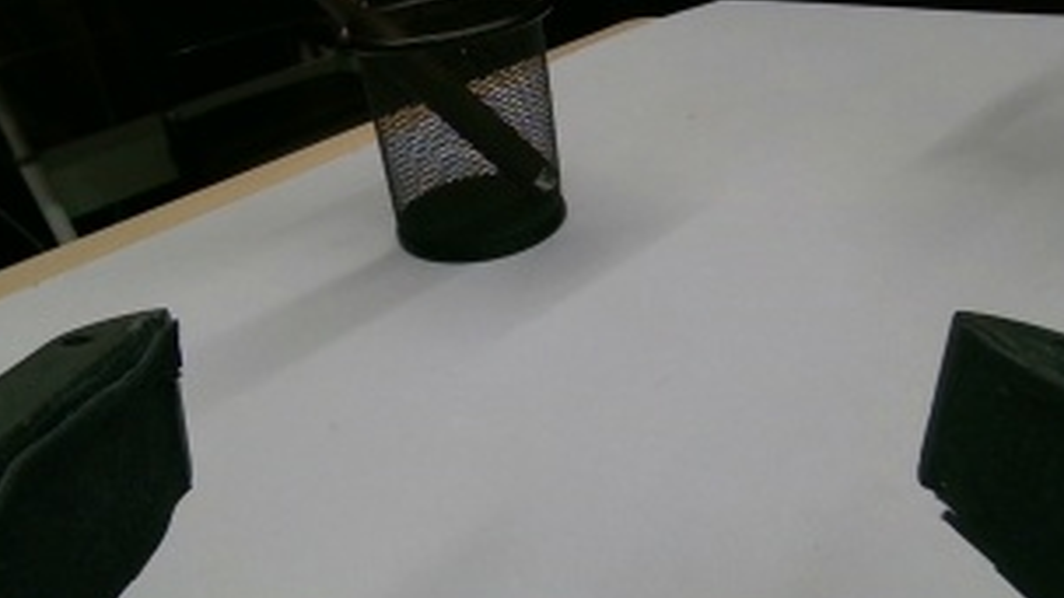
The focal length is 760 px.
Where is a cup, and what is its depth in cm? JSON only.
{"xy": [470, 124], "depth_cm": 31.3}
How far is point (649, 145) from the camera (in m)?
0.431
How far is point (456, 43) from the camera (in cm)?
29.3
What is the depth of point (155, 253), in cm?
40.6
